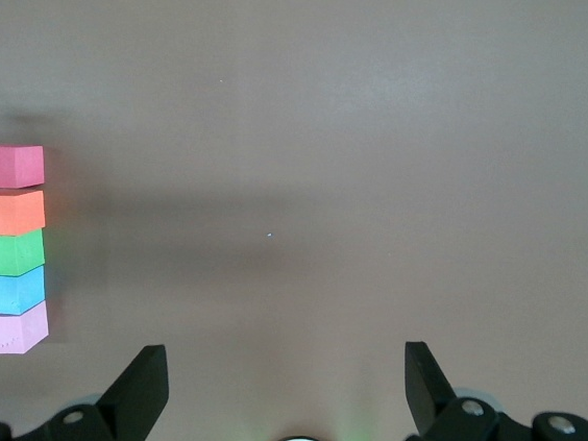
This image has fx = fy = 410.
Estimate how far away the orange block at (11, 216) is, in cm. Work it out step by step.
True size ~ 6.6 cm
Opposite edges: (11, 190), (11, 235)
Size in the image = 235 - 190 = 45 px
Depth = focal length * true size / size in the image = 410 * 6.6 / 45 = 60.1 cm
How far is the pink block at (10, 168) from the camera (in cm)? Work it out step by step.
True size ~ 6.2 cm
Opposite edges: (10, 145), (10, 188)
Size in the image = 188 - 145 = 43 px
Depth = focal length * true size / size in the image = 410 * 6.2 / 43 = 59.1 cm
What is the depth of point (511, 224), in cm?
64.1
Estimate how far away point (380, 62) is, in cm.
60.0
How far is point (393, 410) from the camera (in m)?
0.70
